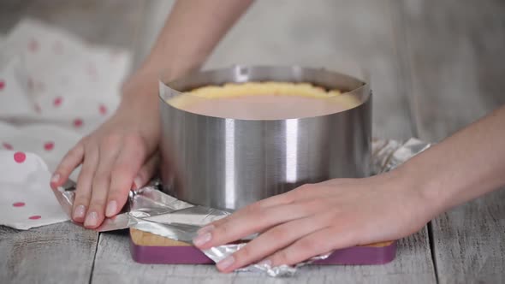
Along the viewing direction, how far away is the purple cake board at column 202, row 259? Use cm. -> It's 85.0 centimetres away.
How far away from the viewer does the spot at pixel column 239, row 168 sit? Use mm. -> Maybe 893 millimetres.
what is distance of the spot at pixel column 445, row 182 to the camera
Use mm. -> Estimated at 838 millimetres.
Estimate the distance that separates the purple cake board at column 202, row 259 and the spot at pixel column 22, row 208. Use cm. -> Around 18.5 centimetres, point to point.
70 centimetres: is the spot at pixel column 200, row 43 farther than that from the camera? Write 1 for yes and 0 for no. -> 1
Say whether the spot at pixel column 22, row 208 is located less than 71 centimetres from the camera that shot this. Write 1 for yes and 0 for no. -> 0
